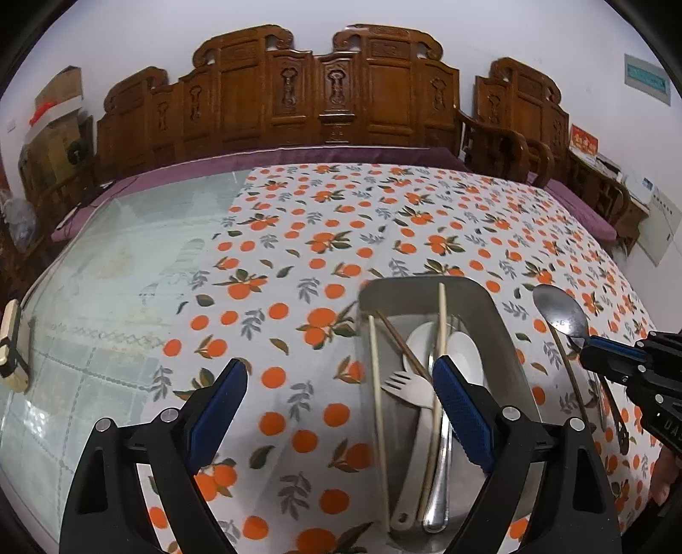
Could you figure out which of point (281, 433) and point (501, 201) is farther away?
point (501, 201)

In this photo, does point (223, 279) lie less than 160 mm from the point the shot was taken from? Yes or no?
no

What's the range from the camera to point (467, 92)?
about 934 mm

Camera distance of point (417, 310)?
about 248 mm

